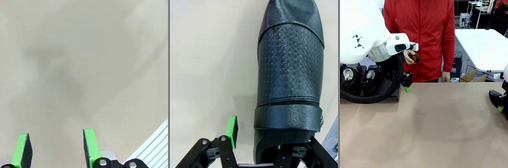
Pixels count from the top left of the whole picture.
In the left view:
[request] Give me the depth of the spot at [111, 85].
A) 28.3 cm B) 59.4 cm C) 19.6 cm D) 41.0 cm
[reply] D)
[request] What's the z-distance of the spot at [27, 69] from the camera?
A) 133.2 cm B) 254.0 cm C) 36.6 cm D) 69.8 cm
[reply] C)
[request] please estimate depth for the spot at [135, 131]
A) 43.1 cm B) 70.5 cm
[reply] A)
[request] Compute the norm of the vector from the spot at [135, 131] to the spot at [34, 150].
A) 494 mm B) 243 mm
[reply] B)
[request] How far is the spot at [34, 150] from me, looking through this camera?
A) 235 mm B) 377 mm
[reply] B)
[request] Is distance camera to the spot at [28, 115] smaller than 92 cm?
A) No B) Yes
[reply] B)
